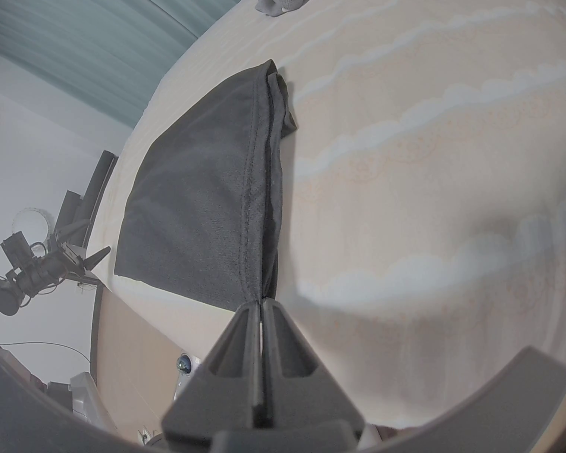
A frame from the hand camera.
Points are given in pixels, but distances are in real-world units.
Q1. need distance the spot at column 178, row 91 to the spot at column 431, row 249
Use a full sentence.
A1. The distance from the spot at column 178, row 91 to the spot at column 431, row 249 is 25.4 inches.

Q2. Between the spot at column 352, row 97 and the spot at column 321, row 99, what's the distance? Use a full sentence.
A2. The distance of the spot at column 352, row 97 from the spot at column 321, row 99 is about 1.0 inches.

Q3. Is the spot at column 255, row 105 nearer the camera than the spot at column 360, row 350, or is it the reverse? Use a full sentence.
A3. When the spot at column 255, row 105 and the spot at column 360, row 350 are compared by distance to the camera, the closer is the spot at column 360, row 350.

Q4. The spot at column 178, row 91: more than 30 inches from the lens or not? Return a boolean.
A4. false

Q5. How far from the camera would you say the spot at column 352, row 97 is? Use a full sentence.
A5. The spot at column 352, row 97 has a depth from the camera of 4.4 inches.

